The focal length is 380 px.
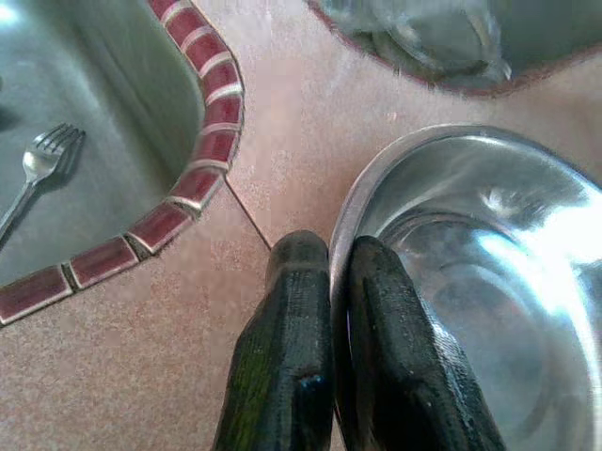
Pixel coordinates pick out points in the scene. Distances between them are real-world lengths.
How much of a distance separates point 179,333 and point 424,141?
9.9 cm

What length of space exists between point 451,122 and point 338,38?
7.6cm

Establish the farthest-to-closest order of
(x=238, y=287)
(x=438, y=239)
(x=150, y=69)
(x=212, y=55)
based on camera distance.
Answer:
(x=150, y=69)
(x=212, y=55)
(x=438, y=239)
(x=238, y=287)

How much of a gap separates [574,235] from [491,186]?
0.040 meters

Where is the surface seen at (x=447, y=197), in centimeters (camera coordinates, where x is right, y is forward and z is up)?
(5.8, 15.3, 1.0)

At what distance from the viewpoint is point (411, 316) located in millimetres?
65

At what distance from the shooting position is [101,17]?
253 millimetres

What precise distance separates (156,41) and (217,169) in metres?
0.105

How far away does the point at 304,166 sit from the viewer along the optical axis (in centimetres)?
15.6

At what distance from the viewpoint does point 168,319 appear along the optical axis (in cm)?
11.6

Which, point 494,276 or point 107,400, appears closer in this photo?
point 107,400

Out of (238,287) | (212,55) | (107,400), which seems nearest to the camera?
(107,400)

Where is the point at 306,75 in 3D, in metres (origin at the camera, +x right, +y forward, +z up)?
(0.002, 0.183, 0.071)

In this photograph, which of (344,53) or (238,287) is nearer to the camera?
(238,287)

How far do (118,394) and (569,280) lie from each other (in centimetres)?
17.2

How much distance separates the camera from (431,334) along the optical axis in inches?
2.45

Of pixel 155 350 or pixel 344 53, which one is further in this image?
pixel 344 53

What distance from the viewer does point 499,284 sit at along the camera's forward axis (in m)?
0.155

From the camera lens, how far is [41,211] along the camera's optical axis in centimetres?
27.5

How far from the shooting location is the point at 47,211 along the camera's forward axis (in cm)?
27.6

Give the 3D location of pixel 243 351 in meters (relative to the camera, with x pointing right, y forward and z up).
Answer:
(-0.010, 0.062, -0.021)

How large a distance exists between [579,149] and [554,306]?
11.2 centimetres

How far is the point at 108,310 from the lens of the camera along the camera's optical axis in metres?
0.112
